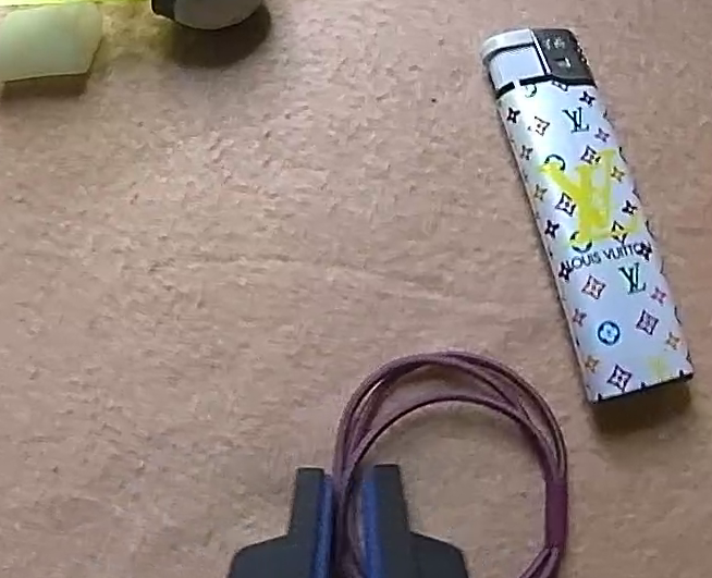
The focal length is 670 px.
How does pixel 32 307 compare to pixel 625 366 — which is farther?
pixel 32 307

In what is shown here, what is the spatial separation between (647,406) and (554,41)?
80 millimetres

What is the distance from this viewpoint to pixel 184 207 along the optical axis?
0.467ft

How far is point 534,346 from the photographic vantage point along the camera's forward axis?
0.129 meters

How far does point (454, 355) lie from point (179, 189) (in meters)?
0.069

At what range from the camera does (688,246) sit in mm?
132

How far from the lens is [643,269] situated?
12.1 centimetres

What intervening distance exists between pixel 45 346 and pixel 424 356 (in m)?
0.082

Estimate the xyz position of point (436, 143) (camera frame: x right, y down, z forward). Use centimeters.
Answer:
(1.7, -3.2, 14.2)

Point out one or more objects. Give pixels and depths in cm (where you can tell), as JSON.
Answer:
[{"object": "purple rubber band", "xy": [453, 475]}, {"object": "pale eraser block", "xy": [45, 50], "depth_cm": 14.7}, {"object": "patterned white lighter", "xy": [589, 213], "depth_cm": 12.5}]

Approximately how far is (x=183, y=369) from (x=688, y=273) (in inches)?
4.25

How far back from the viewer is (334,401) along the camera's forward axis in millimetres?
129

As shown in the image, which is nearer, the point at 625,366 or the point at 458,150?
the point at 625,366

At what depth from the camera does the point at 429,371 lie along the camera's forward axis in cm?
12.9

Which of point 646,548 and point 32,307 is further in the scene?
point 32,307

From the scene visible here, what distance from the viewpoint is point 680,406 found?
4.85 inches

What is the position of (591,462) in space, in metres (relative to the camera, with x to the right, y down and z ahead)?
(0.046, 0.033, 0.122)

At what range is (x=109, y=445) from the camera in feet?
0.426
